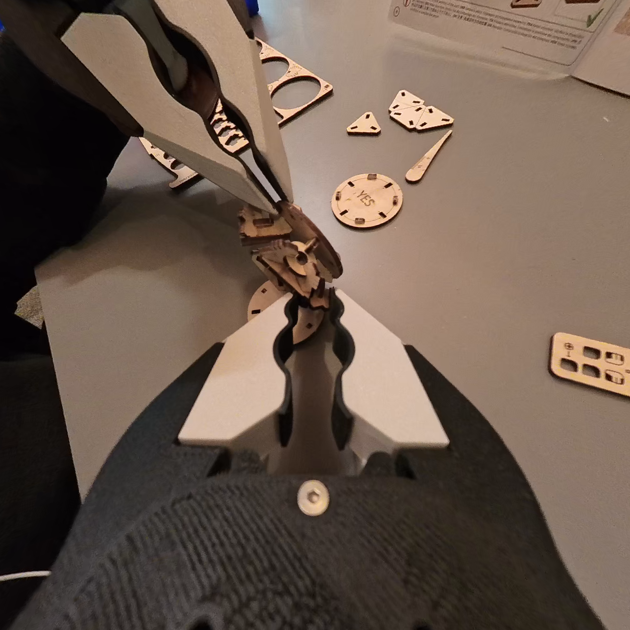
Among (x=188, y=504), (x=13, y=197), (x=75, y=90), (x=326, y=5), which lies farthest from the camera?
(x=326, y=5)

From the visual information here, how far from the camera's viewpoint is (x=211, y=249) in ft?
0.699

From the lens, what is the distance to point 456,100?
0.228 metres

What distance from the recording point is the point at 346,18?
312 mm

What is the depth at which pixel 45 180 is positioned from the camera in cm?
20.4

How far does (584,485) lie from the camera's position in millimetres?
119

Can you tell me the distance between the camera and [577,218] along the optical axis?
16.8 cm

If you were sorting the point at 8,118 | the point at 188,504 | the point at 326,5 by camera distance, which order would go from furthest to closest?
the point at 326,5 > the point at 8,118 > the point at 188,504

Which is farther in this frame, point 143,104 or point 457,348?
point 457,348

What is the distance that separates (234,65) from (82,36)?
0.057m

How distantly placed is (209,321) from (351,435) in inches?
5.74

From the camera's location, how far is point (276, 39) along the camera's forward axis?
32.2 cm

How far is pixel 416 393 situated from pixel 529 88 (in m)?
0.292

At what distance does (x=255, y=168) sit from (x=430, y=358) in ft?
0.725

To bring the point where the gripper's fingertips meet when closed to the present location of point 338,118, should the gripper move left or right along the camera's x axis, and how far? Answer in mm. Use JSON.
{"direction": "right", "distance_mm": 22}

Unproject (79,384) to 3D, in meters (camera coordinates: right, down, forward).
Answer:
(-0.166, 0.049, 0.186)

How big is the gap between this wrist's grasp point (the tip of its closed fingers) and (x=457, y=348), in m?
0.088

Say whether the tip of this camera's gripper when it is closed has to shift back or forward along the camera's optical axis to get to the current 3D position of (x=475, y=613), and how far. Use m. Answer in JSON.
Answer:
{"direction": "back", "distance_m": 0.115}

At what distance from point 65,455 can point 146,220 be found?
0.191 m

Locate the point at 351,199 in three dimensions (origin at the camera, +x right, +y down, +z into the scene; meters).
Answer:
(0.028, -0.089, 0.203)

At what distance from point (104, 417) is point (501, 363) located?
0.245 metres

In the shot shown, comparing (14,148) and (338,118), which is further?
(338,118)

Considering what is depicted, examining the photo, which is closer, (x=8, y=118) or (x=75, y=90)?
(x=75, y=90)

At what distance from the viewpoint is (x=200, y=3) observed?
0.105 metres

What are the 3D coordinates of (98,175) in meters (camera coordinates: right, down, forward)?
(-0.185, -0.120, 0.227)

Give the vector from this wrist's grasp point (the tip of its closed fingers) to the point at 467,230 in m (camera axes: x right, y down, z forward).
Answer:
(0.103, -0.043, 0.026)

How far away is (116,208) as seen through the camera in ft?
0.832
